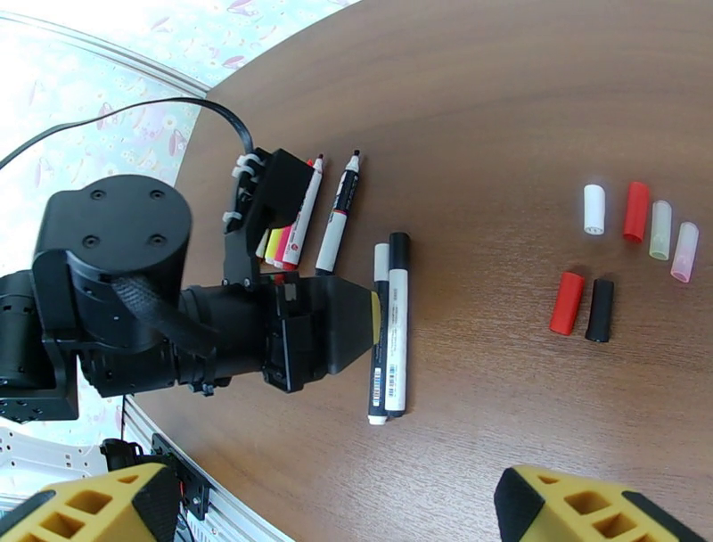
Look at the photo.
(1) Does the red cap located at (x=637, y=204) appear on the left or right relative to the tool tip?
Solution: right
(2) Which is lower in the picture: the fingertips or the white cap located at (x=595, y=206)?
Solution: the fingertips
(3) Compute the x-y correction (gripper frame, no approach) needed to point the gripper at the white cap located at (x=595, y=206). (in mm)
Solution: right: 159, then up: 47
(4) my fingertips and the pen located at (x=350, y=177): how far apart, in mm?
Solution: 303
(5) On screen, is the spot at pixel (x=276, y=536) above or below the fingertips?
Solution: below
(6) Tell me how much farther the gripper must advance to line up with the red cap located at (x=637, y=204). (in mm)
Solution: 127
